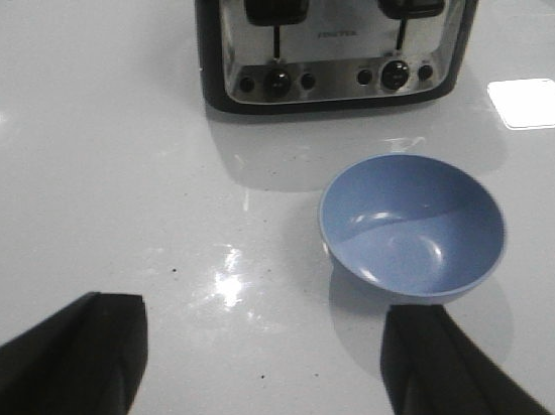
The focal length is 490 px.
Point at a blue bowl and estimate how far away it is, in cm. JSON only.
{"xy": [407, 221], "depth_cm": 42.2}
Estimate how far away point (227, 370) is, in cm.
35.5
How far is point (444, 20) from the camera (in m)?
0.449
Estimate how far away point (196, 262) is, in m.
0.413
